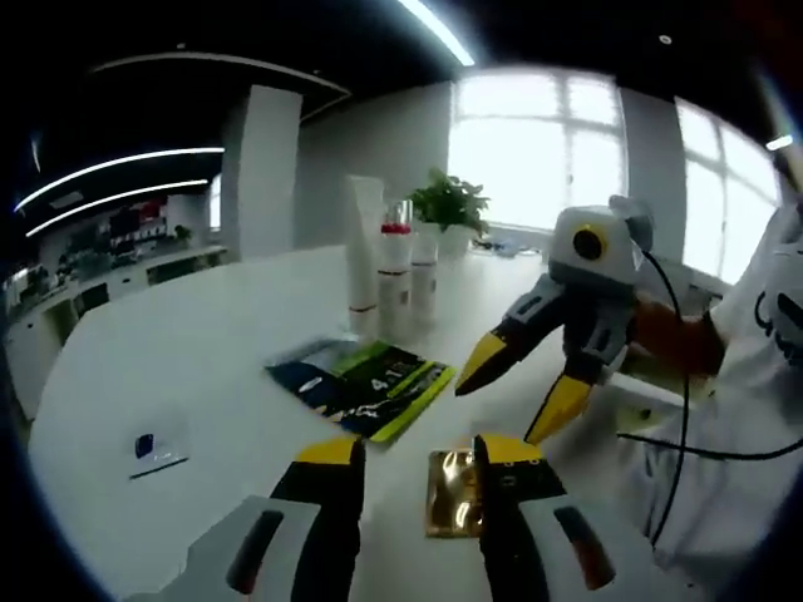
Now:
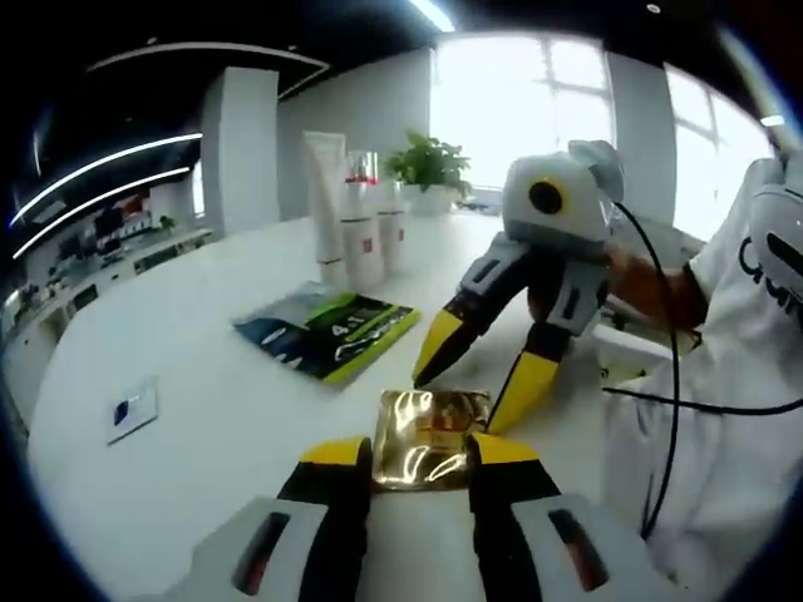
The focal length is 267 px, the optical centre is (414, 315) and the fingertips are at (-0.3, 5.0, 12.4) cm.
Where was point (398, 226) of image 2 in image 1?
[431, 277]
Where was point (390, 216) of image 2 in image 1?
[424, 267]
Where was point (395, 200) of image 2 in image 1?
[431, 252]
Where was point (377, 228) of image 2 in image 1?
[411, 279]
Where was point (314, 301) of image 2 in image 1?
[347, 349]
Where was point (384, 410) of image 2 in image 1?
[432, 468]
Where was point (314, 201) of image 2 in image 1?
[351, 247]
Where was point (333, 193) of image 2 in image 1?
[370, 242]
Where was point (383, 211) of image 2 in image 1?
[417, 262]
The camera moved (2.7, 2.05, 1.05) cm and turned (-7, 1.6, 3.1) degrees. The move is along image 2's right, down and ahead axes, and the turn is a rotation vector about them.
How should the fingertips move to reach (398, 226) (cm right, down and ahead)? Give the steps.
Same point in image 1: (431, 277)
Lens distortion: small
Without the rotation = (431, 277) rotated by (7, -1.6, -3.1) degrees = (421, 242)
Disparity in x = 421 − 398 = 23 px
Pixels from centre = 421 − 414 = 7 px
Depth = (focal length × move right − pixels from centre × move ahead) ÷ disparity = (267 × 2.7 − 7 × 1.05) ÷ 23 = (720.9 − 7.35) ÷ 23 = 713.55 ÷ 23 = 31.0 cm
Right of the camera ≈ -1.9 cm
Down from the camera ≈ -10.8 cm
Offset = (right, down, depth) − fingertips = (-1.9, -10.8, 31.0) − (-0.3, 5.0, 12.4) = (-1.6, -15.8, 18.6) cm
Would the fingertips close on that exact spot? no
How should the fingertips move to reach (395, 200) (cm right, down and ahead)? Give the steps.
Same point in image 1: (431, 252)
Lens distortion: too large to triangulate
Estimated depth ≈ 29.8 cm
Right of the camera ≈ -2.2 cm
Down from the camera ≈ -13.9 cm
Offset = (right, down, depth) − fingertips = (-2.2, -13.9, 29.8) − (-0.3, 5.0, 12.4) = (-1.9, -18.9, 17.4) cm
Would the fingertips close on that exact spot? no
